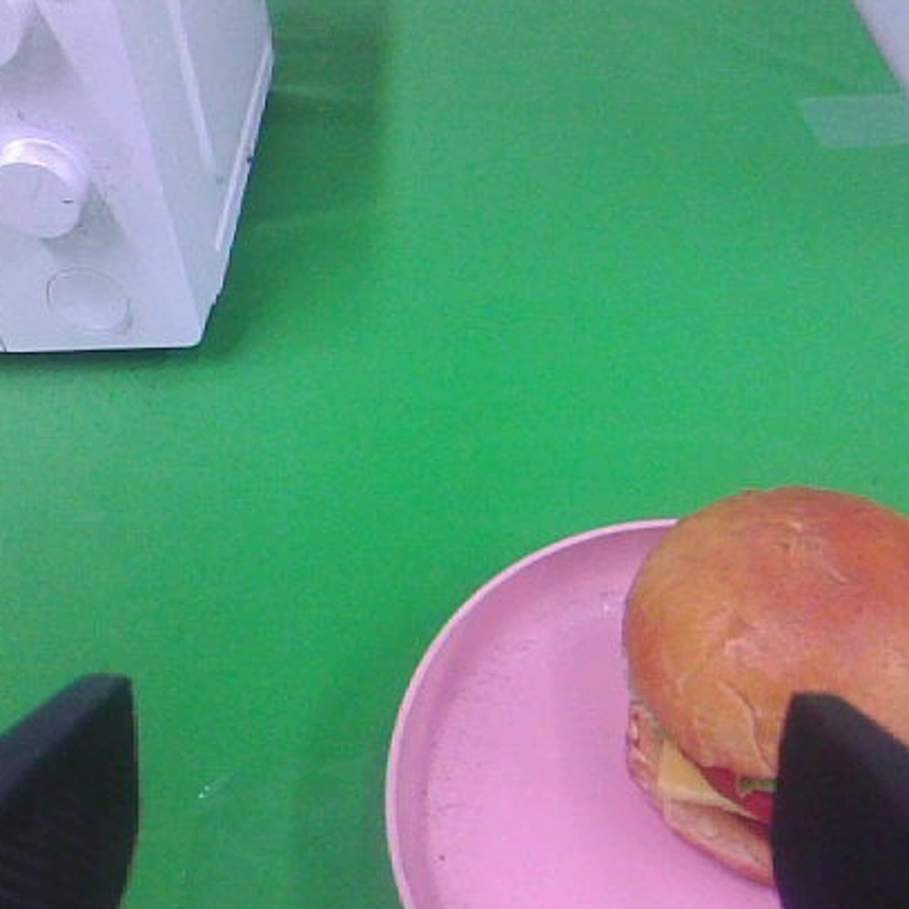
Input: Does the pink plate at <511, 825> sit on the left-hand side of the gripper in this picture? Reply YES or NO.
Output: NO
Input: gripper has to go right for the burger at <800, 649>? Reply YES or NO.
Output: YES
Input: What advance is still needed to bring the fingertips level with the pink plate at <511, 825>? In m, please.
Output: 0.199 meters
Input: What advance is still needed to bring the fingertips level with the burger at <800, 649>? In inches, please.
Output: 6.4 inches
